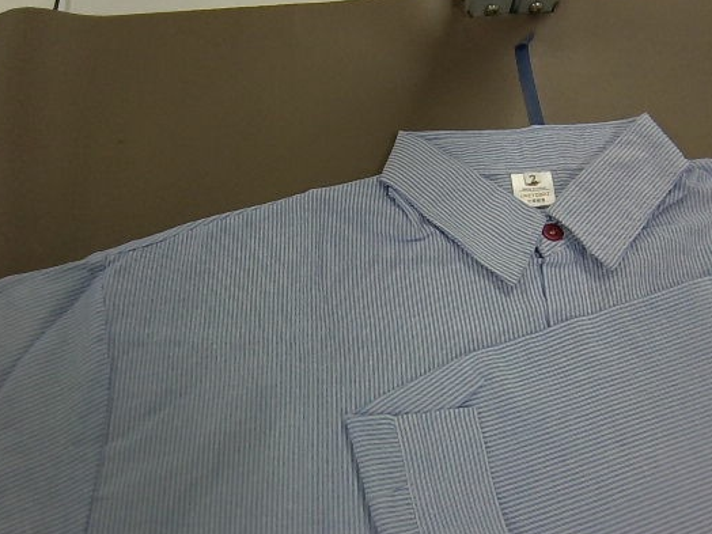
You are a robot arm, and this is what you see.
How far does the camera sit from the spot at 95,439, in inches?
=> Approx. 12.8 in.
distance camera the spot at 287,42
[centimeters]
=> Approx. 45.3 cm.
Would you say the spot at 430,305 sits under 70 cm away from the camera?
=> Yep.
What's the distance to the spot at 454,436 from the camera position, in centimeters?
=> Approx. 31.9 cm.
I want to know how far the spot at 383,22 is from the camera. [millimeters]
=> Approx. 461 mm.
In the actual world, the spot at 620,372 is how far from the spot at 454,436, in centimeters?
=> Approx. 9.8 cm.
